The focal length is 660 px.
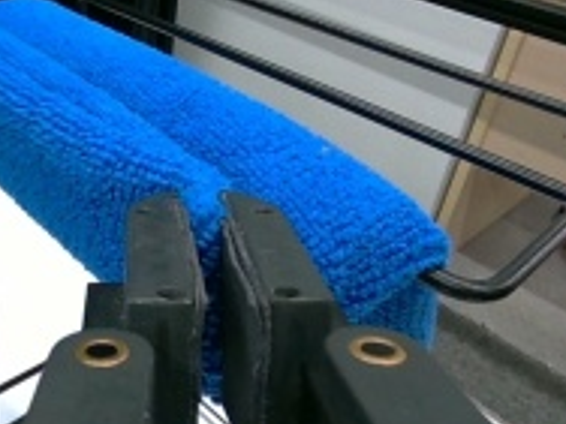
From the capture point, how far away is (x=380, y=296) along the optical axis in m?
0.109

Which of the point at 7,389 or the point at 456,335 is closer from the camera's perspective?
the point at 7,389

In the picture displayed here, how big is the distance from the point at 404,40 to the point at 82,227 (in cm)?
138.4

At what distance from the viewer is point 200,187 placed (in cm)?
11.3

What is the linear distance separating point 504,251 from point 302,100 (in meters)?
0.613

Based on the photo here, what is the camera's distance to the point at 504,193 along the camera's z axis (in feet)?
5.799

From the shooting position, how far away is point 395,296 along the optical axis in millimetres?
113

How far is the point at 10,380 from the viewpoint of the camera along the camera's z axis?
384 mm

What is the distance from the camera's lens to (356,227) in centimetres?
11.1

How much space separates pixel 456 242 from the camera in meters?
1.666

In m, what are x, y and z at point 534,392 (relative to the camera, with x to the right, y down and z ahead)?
(0.459, 0.341, 1.362)

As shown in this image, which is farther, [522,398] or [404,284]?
[522,398]

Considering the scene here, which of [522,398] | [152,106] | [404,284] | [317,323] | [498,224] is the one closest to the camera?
[317,323]

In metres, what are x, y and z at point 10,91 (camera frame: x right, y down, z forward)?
(-0.065, -0.029, 0.147)

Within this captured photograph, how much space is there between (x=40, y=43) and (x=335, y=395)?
0.153m

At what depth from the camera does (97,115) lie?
0.143 metres

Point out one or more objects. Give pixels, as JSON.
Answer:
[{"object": "towel", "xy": [182, 130]}]

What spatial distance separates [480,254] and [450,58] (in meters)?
0.532
